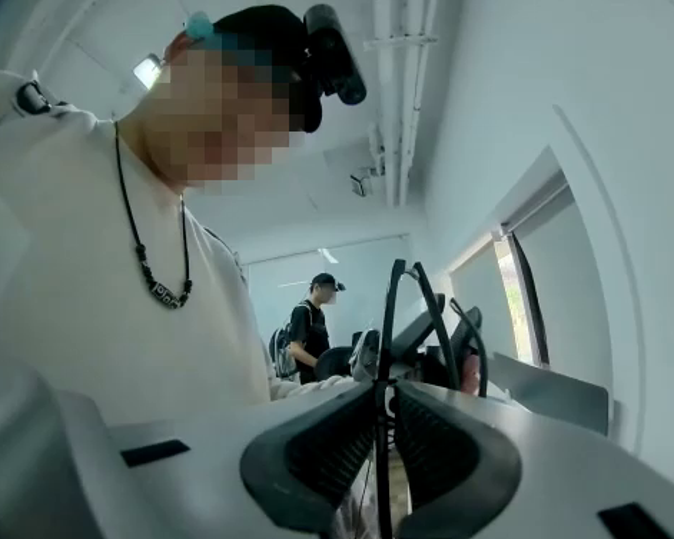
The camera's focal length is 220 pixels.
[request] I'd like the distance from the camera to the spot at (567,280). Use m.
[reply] Estimated at 0.630 m.
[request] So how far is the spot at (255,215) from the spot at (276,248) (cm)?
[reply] About 67.4 cm, straight-line.
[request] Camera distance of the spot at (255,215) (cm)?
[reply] Its depth is about 320.6 cm.
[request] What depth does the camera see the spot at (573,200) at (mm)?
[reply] Somewhere near 540 mm.
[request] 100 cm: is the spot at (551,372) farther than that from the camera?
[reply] No.
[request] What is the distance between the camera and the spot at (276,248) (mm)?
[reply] The spot at (276,248) sits about 3018 mm away.
